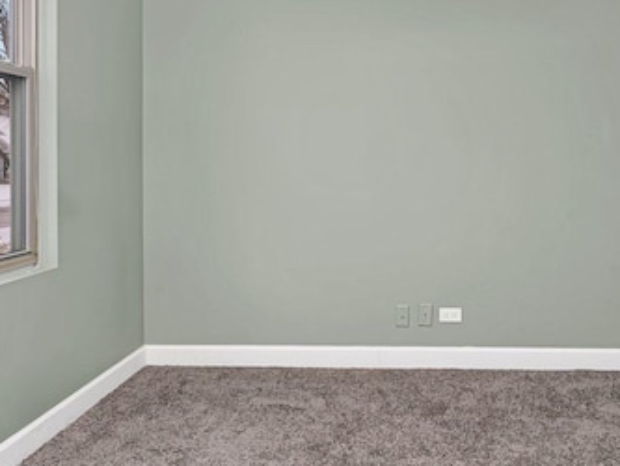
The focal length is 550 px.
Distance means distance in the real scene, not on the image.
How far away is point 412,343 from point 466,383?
1.29ft

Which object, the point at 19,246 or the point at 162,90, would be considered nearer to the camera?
the point at 19,246

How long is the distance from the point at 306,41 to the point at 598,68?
66.2 inches

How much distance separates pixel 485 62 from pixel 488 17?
256mm

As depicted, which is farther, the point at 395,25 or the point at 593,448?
the point at 395,25

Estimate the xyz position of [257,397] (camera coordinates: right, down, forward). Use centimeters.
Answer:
(-24, 81, 292)

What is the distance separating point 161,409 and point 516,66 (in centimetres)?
257

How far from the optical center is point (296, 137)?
10.5ft

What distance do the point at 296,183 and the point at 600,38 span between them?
6.33 ft

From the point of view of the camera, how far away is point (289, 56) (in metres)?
3.14

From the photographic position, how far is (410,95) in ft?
9.95

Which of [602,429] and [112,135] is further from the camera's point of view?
[112,135]

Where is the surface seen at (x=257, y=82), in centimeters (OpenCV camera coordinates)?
(-29, -88, 319)

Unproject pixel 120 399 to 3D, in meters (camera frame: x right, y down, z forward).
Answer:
(-0.92, 0.81, 3.00)

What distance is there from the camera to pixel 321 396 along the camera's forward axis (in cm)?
289

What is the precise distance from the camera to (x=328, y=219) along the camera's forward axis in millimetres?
3221

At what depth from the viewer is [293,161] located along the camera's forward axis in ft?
10.6

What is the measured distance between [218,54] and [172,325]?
1.61 meters

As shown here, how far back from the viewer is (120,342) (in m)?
3.22

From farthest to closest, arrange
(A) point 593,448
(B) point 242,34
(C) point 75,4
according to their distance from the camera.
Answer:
(B) point 242,34 → (C) point 75,4 → (A) point 593,448

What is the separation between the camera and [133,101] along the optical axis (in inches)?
126

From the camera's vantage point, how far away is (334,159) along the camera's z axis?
10.4 ft

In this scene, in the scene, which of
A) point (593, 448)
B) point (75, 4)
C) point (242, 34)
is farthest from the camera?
point (242, 34)
